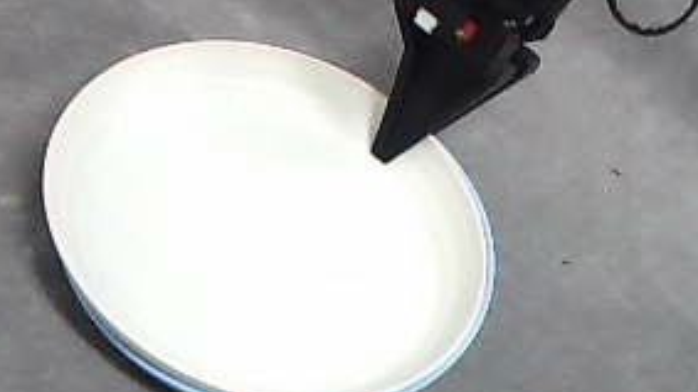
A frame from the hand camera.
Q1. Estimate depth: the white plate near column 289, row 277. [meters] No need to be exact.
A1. Around 0.51 meters.

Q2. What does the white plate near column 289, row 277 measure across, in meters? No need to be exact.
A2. Close to 0.21 meters.

